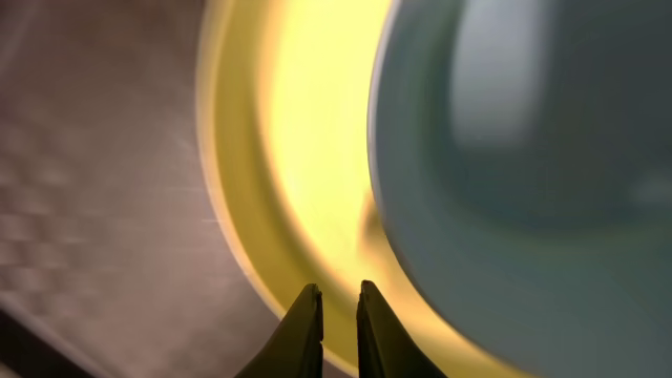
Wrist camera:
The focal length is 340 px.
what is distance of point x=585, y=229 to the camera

Depth: 4.7 inches.

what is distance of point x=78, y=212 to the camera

Depth: 5.6 inches.

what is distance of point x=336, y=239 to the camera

Depth: 5.1 inches.

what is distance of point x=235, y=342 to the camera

Depth: 6.0 inches.

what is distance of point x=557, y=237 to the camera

Depth: 4.8 inches.

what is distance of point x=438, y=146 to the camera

Depth: 4.6 inches.

